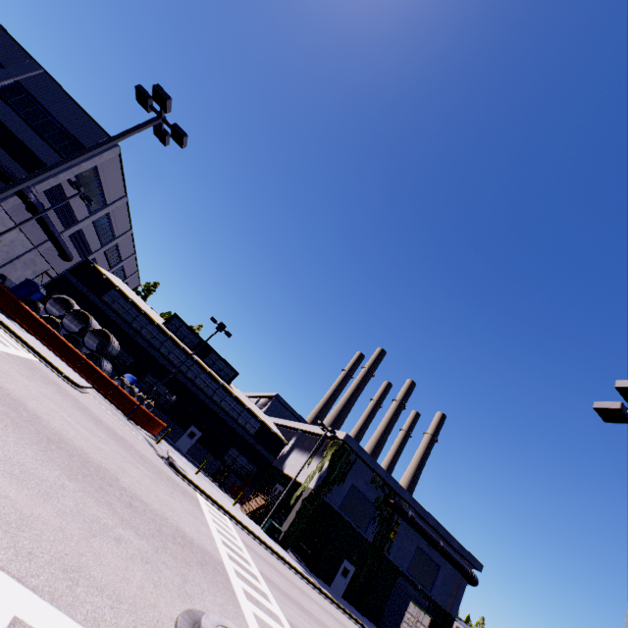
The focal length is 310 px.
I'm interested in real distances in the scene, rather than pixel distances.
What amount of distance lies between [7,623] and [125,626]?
202 cm

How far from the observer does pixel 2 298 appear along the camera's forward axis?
22.3 metres

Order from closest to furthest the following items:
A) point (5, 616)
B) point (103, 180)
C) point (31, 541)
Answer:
point (5, 616), point (31, 541), point (103, 180)

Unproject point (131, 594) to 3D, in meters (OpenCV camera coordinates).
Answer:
(-3.35, 5.15, 5.77)

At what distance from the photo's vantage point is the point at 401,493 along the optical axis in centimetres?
3134

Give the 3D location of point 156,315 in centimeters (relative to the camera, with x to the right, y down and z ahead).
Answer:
(-2096, 20, 4178)

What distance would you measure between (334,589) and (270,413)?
32.9 metres

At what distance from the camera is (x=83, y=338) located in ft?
82.8

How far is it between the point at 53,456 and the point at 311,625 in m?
12.7

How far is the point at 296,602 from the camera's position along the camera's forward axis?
14805 mm

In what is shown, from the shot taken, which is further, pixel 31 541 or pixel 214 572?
pixel 214 572

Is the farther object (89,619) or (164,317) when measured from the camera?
(164,317)

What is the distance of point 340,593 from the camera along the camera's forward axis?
27.8 meters

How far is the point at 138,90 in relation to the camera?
467 inches

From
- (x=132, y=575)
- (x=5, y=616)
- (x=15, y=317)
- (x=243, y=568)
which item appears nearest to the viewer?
(x=5, y=616)

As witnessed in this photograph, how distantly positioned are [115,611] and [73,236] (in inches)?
1502

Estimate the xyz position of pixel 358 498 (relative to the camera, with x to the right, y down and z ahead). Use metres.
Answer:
(4.35, 18.01, 30.58)

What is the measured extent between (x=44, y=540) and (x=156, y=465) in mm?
14044

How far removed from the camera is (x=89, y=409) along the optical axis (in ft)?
56.0

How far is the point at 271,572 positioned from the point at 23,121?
36410 millimetres

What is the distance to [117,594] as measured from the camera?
546 centimetres

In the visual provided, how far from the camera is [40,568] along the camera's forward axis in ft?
15.2
